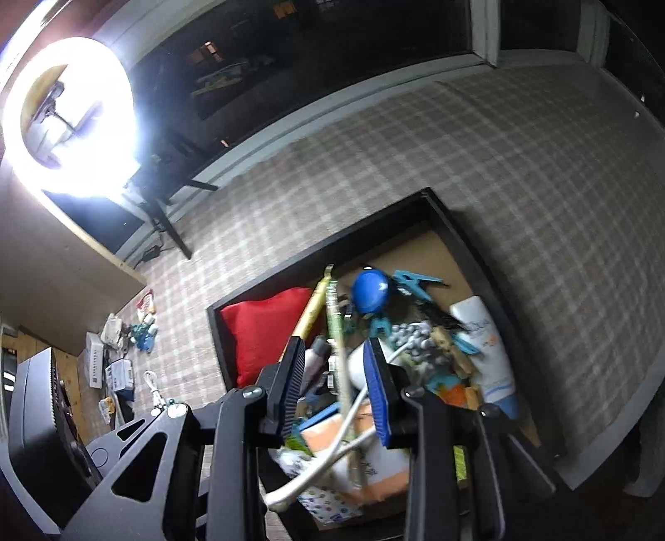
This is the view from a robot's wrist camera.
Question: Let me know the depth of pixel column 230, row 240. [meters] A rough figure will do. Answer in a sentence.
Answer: The distance between the lens and pixel column 230, row 240 is 0.41 meters.

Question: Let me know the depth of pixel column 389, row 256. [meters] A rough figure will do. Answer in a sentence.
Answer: The distance between the lens and pixel column 389, row 256 is 0.31 meters.

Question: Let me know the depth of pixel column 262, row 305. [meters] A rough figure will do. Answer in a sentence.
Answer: The distance between the lens and pixel column 262, row 305 is 0.30 meters.

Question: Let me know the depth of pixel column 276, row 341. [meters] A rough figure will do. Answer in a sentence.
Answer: The distance between the lens and pixel column 276, row 341 is 0.28 meters.

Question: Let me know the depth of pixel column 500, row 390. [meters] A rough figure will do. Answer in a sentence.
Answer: The distance between the lens and pixel column 500, row 390 is 0.21 meters.

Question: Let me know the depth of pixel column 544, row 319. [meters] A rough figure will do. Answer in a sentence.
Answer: The distance between the lens and pixel column 544, row 319 is 0.23 meters.

